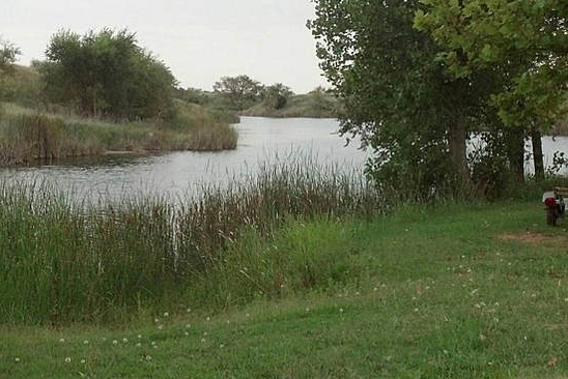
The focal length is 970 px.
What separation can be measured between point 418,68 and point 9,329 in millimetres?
10415

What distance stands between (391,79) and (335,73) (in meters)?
1.66

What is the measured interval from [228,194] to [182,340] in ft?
27.8

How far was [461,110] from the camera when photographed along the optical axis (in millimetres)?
19311

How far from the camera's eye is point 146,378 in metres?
7.26

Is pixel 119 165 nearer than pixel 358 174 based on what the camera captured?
No

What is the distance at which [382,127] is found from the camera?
65.7 ft

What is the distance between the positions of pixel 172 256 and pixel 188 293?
1.90 metres

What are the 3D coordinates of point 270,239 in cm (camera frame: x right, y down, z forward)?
(-22, 77, 1492)

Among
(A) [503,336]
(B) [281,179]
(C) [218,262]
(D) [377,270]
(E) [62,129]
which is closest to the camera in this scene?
(A) [503,336]

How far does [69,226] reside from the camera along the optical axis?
1376 centimetres

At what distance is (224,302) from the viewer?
1248 centimetres

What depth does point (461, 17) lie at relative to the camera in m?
14.1

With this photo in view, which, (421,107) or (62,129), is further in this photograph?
(62,129)

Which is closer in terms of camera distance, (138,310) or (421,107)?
(138,310)

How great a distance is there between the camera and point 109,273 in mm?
13466

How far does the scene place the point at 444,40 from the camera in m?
15.3

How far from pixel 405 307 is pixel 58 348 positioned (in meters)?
3.28

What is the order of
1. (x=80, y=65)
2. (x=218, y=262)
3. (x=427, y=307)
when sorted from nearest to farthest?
(x=427, y=307)
(x=218, y=262)
(x=80, y=65)

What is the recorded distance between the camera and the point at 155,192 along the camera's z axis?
17.3 meters

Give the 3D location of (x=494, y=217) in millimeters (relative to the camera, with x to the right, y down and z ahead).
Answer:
(3483, 466, 16084)

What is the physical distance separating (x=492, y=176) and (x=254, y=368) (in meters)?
14.0

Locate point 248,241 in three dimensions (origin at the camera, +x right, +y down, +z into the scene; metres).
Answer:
(-0.54, 0.78, 14.55)
